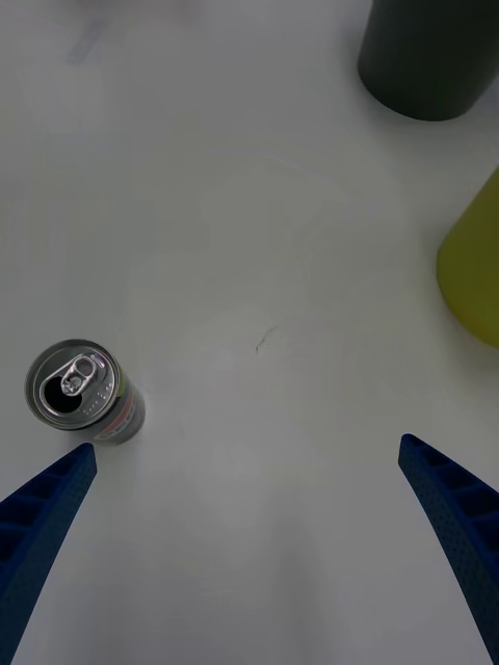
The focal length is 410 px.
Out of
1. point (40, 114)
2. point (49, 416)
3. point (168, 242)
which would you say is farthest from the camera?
point (40, 114)

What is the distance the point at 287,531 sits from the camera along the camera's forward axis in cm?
30.2

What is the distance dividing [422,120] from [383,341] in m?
0.28

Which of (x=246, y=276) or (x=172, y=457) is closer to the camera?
(x=172, y=457)

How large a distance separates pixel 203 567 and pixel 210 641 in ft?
0.15

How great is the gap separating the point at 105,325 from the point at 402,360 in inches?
10.14

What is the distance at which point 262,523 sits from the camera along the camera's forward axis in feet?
0.99

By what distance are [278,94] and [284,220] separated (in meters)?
0.17

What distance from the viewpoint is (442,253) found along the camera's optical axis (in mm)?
385

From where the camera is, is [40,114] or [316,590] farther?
[40,114]

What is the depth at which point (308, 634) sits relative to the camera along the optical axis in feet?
0.92

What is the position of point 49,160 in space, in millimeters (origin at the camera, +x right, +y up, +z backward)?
(-191, 171, -395)

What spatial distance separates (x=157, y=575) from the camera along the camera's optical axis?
283 millimetres

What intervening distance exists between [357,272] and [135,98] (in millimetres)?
304

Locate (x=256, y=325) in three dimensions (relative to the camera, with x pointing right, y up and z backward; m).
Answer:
(0.010, 0.009, -0.358)

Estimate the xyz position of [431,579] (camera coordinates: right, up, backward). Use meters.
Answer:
(0.138, -0.181, -0.299)

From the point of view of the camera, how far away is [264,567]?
0.29m

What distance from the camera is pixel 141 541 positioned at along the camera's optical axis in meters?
0.29

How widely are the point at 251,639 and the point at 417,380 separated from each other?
0.23 meters

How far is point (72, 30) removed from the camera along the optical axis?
463 mm

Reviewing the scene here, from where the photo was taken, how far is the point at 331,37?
50.0cm

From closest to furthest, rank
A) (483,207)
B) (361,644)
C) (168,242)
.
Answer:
(361,644), (483,207), (168,242)

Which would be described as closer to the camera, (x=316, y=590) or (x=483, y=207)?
(x=316, y=590)
